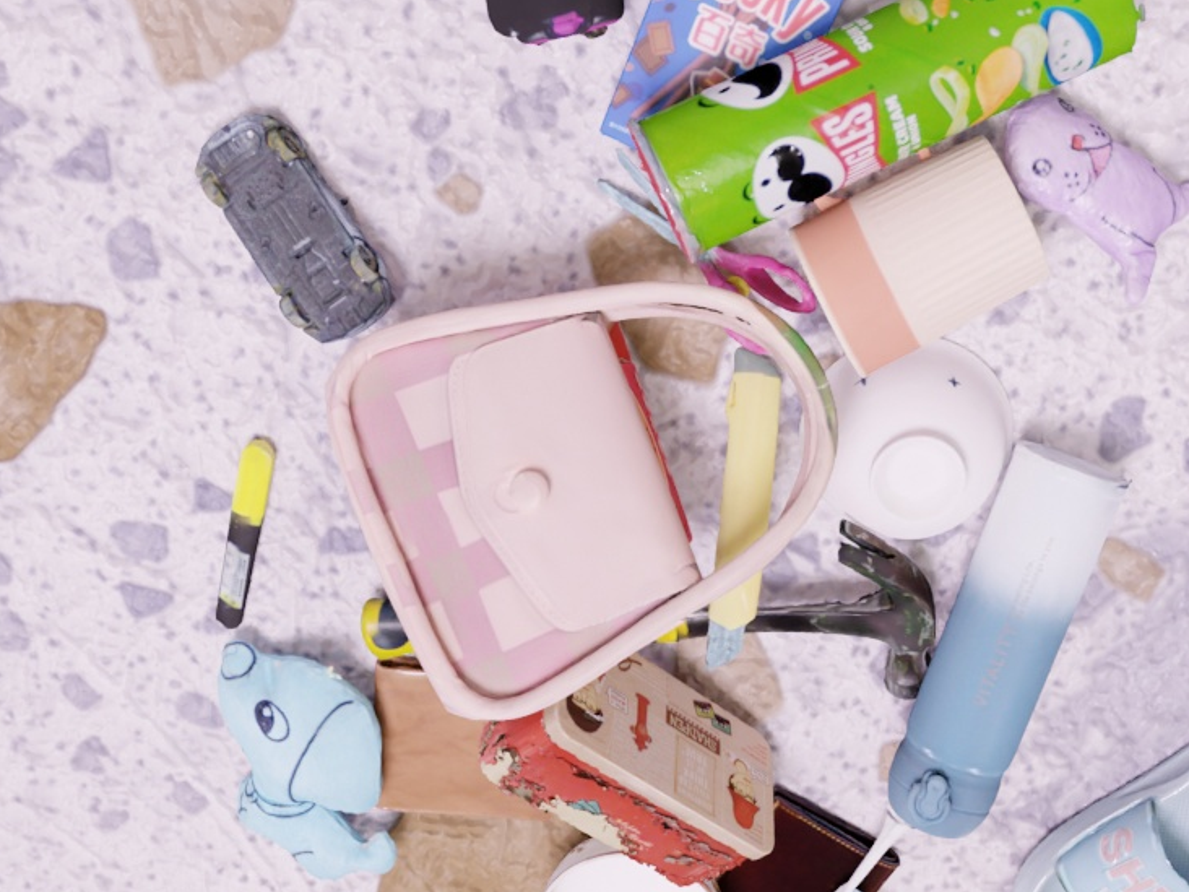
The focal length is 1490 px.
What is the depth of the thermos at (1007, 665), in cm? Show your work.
Edges: (1074, 457), (924, 830)
Real size across the line of sight ≈ 22.0 cm
Size in the image = √((1074 − 924)² + (830 − 457)²) = 402 px
Distance = focal length × real size ÷ size in the image = 1490 × 22.0 ÷ 402 = 81.5 cm
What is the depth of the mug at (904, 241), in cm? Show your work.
Edges: (818, 304), (1022, 200)
Real size across the line of sight ≈ 11.4 cm
Size in the image = √((1022 − 818)² + (304 − 200)²) = 229 px
Distance = focal length × real size ÷ size in the image = 1490 × 11.4 ÷ 229 = 74.2 cm
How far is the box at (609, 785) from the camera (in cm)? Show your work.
Edges: (499, 721), (757, 859)
Real size across the line of sight ≈ 16.4 cm
Size in the image = √((757 − 499)² + (859 − 721)²) = 293 px
Distance = focal length × real size ÷ size in the image = 1490 × 16.4 ÷ 293 = 83.4 cm
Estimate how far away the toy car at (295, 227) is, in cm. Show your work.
Edges: (227, 124), (363, 330)
Real size across the line of sight ≈ 12.6 cm
Size in the image = √((363 − 227)² + (330 − 124)²) = 247 px
Distance = focal length × real size ÷ size in the image = 1490 × 12.6 ÷ 247 = 76.0 cm
